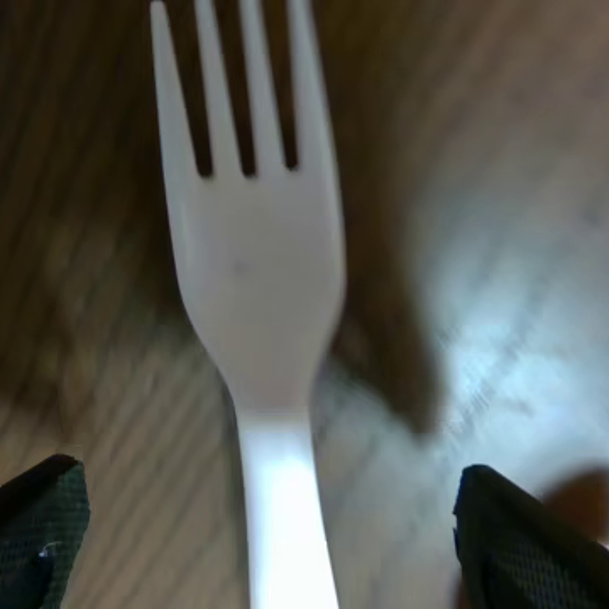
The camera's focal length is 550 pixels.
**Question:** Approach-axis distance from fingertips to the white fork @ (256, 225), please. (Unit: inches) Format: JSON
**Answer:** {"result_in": 0.3}

